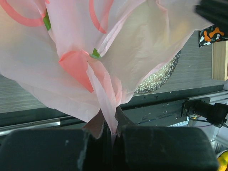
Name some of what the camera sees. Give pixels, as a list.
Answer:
- bag (142, 53)

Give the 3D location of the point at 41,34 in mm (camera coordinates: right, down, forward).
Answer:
(-116, -82, 220)

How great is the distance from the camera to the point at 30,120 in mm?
316

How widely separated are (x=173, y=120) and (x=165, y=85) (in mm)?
173

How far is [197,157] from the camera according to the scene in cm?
3.0

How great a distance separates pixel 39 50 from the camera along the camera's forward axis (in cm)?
22.5

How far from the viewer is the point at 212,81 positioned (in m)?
0.66

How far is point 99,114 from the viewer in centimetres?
10.6

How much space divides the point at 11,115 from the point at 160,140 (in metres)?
0.35

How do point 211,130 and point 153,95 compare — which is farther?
point 211,130

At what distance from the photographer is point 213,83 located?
0.67 metres

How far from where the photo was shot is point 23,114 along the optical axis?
304mm

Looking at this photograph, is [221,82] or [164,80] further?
[221,82]

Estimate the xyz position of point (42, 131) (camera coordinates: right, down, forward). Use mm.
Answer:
(-17, 11, 33)

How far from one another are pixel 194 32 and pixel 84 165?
1.961 ft

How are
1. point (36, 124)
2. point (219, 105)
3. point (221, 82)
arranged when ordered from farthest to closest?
point (221, 82) > point (219, 105) > point (36, 124)

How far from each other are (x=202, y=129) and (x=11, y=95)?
821 millimetres

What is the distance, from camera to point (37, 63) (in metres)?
0.23
